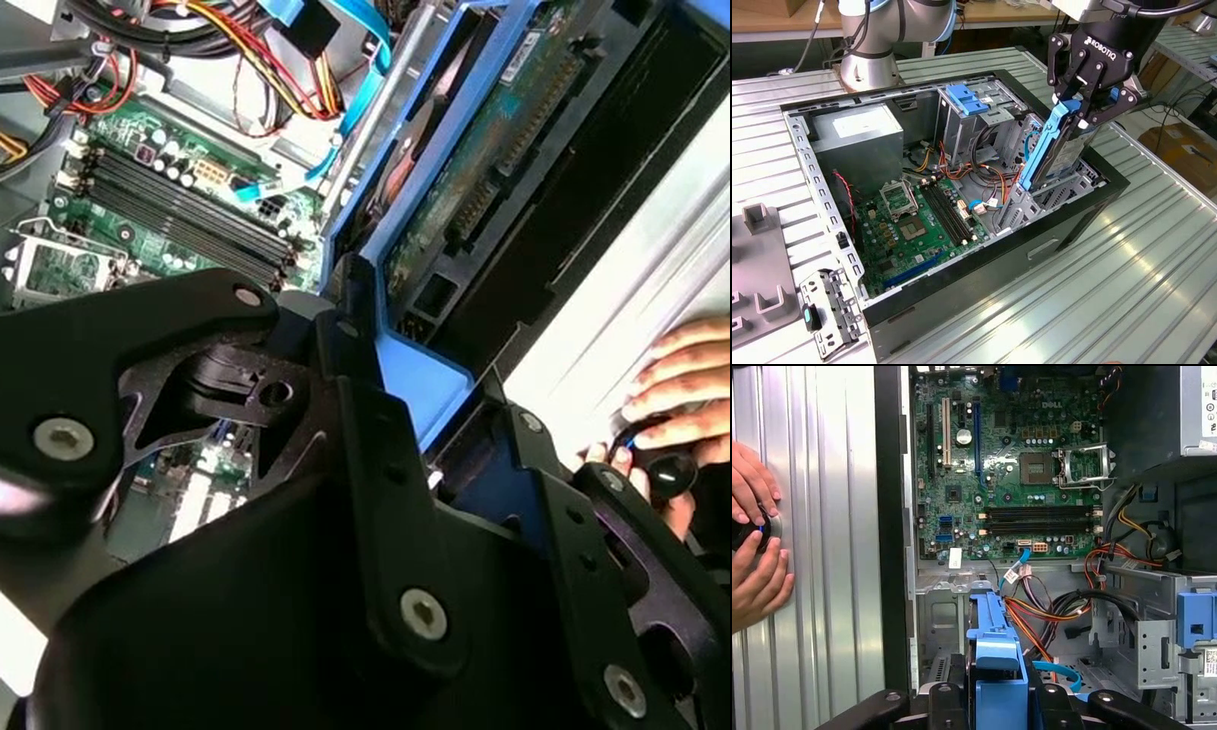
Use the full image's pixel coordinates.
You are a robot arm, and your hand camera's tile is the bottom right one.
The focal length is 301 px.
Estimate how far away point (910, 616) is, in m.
0.249
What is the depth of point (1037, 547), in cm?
39.1
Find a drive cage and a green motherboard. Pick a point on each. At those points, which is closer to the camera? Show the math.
Drive cage: pixel (1142, 623), depth ~ 25.8 cm
Green motherboard: pixel (1013, 464), depth ~ 39.7 cm
Comparison: 25.8 < 39.7
Answer: drive cage
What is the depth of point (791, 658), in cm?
41.9
